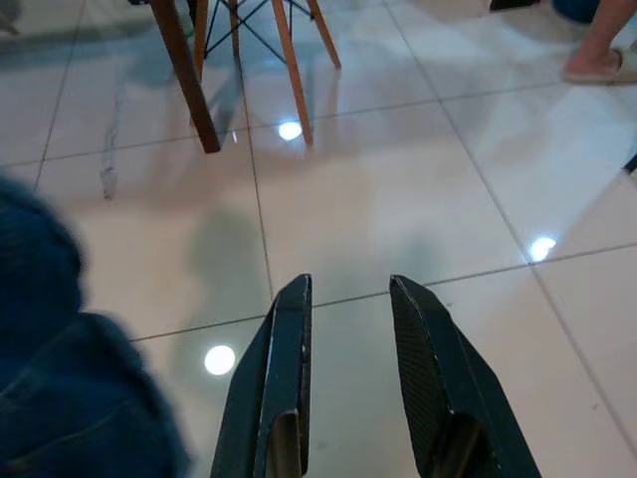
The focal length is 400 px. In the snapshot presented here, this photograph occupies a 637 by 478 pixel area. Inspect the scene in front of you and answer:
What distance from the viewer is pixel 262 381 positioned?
0.238ft

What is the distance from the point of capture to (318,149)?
1126mm

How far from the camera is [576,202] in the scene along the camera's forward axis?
101.6 cm

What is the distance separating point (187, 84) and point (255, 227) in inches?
14.31

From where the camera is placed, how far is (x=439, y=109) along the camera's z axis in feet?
3.95

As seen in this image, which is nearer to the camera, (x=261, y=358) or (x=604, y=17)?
(x=261, y=358)

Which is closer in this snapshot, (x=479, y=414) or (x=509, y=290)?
(x=479, y=414)

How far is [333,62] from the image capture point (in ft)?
4.30

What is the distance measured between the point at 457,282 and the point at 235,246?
0.52 meters

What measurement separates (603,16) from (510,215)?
2.167ft

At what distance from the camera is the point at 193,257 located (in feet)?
3.12

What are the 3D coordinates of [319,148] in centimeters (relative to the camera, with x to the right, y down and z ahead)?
(0.3, -24.4, 112.8)

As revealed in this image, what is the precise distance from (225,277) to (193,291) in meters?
0.07

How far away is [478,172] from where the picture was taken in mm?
1071

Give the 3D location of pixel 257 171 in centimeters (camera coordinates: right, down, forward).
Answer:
(-16.5, -17.5, 109.1)

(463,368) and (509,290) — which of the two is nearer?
(463,368)

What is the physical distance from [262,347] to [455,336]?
0.125 ft

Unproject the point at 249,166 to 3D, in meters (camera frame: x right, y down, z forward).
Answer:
(-0.188, -0.190, 1.102)

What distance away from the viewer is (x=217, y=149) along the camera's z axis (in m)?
1.13

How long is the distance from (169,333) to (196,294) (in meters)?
0.10

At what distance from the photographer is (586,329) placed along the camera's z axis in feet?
2.83
